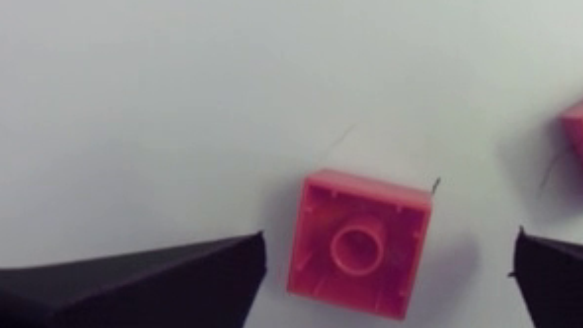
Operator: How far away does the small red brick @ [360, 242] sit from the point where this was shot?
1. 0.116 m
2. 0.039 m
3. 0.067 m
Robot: 1. 0.116 m
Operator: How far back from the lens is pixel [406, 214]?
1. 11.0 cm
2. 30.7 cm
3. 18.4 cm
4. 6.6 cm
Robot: 1. 11.0 cm
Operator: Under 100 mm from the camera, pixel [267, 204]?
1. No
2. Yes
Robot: 1. No
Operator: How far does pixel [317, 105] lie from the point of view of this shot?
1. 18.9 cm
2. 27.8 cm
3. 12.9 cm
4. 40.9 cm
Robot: 3. 12.9 cm
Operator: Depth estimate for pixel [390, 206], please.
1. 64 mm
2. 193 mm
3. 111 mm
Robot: 3. 111 mm
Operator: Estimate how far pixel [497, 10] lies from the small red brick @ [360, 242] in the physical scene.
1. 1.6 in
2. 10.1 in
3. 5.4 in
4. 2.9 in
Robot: 4. 2.9 in
